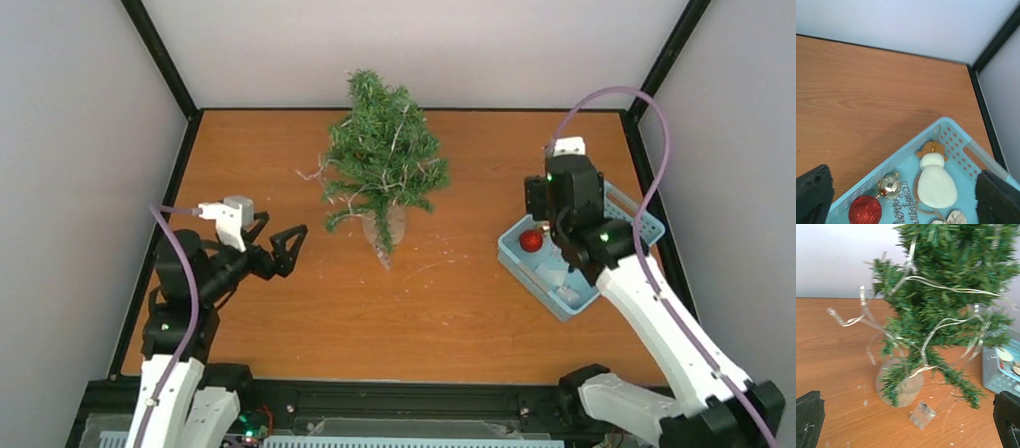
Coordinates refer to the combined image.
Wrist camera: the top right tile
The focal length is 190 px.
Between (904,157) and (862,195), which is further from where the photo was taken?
(904,157)

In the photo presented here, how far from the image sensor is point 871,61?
49.1 centimetres

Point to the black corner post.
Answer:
(1005, 32)

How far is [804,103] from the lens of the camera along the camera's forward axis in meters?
0.377

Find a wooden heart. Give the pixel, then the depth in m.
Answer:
(950, 219), 0.327 m

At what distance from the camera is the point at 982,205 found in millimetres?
89

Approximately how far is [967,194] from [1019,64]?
1.163 ft

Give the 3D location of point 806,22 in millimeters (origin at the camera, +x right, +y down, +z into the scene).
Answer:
(-262, -231, 478)

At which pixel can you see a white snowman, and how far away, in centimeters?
(936, 184), 34.4 centimeters

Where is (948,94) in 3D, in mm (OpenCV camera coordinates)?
(107, -47, 505)

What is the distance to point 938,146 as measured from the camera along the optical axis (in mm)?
384

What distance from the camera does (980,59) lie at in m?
0.606

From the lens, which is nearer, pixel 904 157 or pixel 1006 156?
pixel 904 157

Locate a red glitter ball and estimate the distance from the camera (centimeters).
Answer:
[864,212], 26.4 centimeters

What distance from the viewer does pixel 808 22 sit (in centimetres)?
47.8

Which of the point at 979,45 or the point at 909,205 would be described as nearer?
the point at 909,205

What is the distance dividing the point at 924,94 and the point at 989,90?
24.0 cm

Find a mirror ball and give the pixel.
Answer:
(889, 185)

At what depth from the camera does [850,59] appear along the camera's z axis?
477 mm

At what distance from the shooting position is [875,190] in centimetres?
31.3

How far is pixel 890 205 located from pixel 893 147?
0.107 meters

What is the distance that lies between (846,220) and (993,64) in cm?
56.4
